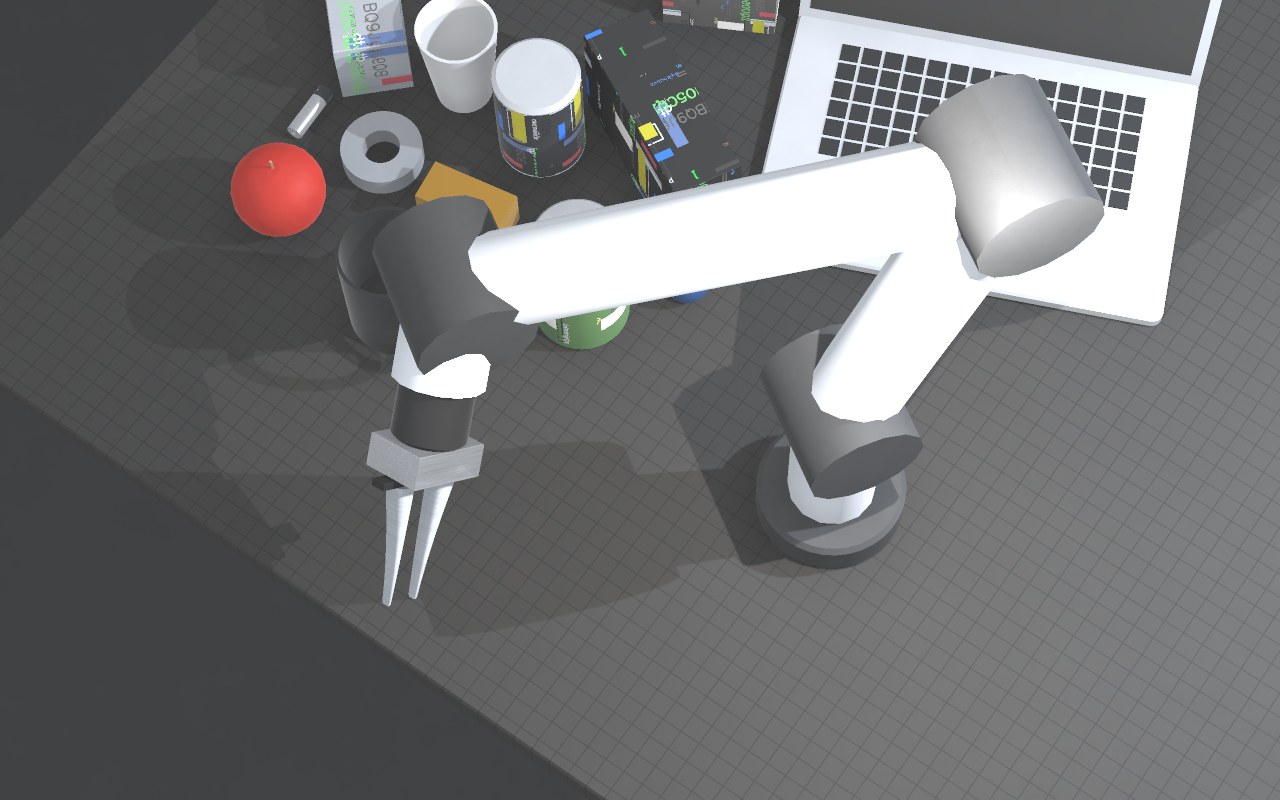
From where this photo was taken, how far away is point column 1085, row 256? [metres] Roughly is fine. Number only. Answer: 2.2
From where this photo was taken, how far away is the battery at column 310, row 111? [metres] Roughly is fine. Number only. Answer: 2.3
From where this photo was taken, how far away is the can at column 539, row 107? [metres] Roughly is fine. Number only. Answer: 2.2
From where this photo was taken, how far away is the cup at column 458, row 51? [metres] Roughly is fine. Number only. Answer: 2.3
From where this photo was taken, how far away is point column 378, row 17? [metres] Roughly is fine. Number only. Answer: 2.2
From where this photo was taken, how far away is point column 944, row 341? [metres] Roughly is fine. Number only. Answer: 1.8
